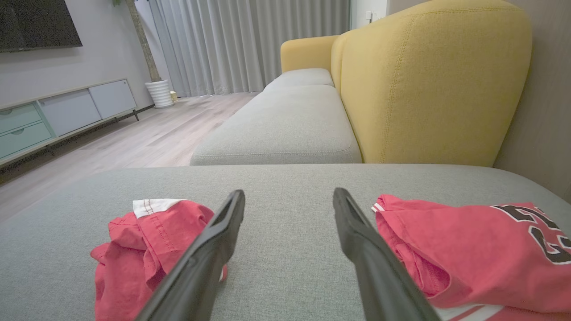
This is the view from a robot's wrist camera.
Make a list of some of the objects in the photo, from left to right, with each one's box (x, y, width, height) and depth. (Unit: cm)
red jersey: [91, 199, 123, 122], 22.7 cm
potted tree: [112, 0, 62, 108], 320.2 cm
white plant pot: [145, 80, 29, 28], 320.8 cm
gray curtain: [150, 0, 200, 96], 353.2 cm
yellow gray sofa: [191, 0, 340, 166], 46.2 cm
red jersey: [372, 195, 199, 125], 19.9 cm

